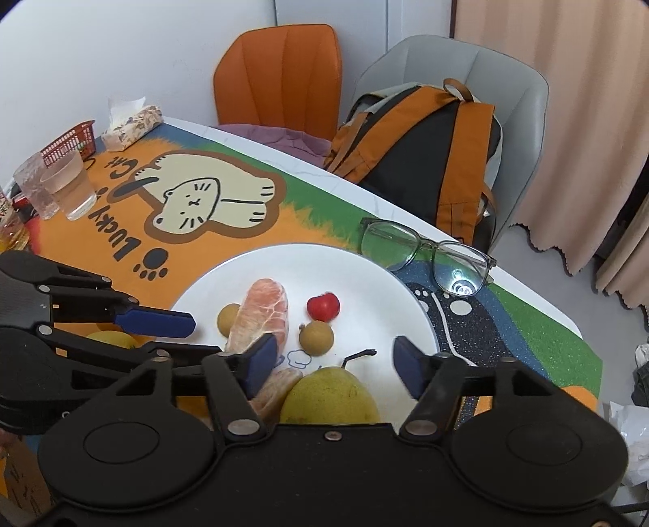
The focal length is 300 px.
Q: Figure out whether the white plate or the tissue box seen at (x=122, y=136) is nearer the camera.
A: The white plate is nearer.
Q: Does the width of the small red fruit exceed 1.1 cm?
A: yes
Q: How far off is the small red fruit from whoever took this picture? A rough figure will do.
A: I'd estimate 23 cm.
